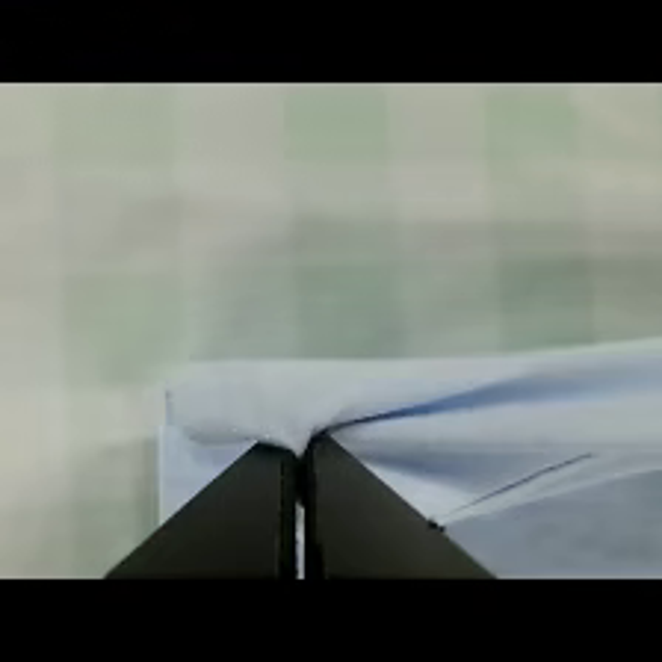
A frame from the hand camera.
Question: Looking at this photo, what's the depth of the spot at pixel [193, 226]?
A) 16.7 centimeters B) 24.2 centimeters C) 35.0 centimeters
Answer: B

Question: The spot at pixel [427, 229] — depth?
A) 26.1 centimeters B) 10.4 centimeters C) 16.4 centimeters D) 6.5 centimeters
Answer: A

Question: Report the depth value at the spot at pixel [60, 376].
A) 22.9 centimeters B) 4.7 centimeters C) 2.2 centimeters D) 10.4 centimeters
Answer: A

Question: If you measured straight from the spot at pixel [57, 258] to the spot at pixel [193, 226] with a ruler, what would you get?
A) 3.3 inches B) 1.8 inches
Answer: B

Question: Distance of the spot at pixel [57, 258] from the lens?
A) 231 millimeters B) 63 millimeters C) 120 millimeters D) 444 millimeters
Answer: A

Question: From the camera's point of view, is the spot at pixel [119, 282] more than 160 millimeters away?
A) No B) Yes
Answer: B

